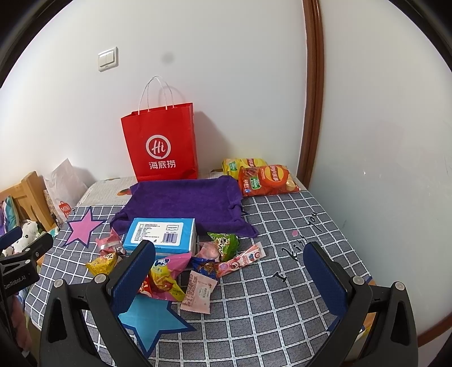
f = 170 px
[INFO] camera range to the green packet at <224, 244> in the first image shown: 0.345 m
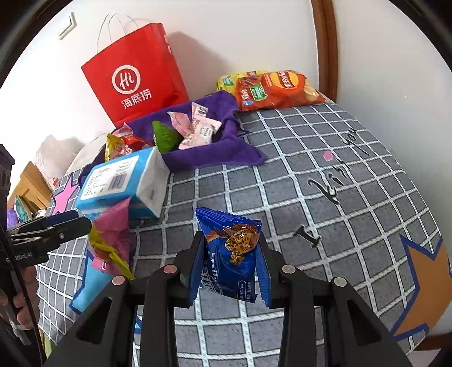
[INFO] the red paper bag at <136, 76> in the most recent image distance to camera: 0.312 m
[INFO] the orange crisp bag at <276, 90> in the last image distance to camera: 0.316 m
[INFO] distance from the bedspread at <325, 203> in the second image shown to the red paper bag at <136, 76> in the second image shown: 0.472 m
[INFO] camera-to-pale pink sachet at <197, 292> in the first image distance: 0.271 m
